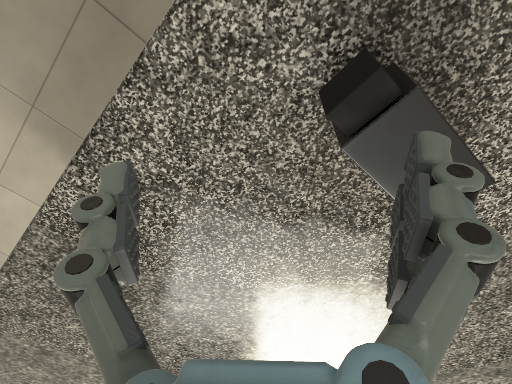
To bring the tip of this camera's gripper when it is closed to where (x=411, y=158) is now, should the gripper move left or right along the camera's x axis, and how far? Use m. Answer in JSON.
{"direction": "right", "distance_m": 0.055}

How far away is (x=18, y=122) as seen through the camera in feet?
4.210

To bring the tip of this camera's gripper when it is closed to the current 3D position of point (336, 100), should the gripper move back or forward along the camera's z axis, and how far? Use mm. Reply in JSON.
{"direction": "forward", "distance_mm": 118}

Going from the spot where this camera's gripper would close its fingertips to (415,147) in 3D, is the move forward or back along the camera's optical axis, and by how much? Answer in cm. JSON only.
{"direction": "back", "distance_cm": 2.5}

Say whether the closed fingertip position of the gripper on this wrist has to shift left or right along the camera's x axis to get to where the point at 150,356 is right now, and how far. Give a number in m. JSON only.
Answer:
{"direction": "left", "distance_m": 0.030}

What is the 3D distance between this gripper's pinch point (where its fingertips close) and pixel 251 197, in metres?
0.299

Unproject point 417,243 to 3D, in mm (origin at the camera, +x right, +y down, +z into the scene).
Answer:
(47, 15, 93)

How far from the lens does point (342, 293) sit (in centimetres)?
56.8

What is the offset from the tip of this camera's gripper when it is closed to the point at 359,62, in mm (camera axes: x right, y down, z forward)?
(83, -103, 126)

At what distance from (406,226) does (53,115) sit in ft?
4.795

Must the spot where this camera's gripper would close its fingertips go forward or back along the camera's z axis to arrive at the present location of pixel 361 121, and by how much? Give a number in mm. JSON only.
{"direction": "forward", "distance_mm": 121}

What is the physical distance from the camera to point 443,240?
81mm

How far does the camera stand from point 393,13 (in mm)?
303

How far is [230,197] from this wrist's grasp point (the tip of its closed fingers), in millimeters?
303

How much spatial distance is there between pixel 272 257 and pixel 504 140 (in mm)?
343

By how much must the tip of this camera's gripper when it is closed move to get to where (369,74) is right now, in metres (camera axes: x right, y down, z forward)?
(0.082, -0.083, 0.099)

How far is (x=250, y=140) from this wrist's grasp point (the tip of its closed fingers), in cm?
25.1

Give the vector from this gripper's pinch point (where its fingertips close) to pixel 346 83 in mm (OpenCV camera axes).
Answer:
(71, -83, 122)

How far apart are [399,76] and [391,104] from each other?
0.034 meters

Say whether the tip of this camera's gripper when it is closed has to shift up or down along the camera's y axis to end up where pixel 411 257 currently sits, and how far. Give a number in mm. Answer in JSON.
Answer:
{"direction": "down", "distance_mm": 27}
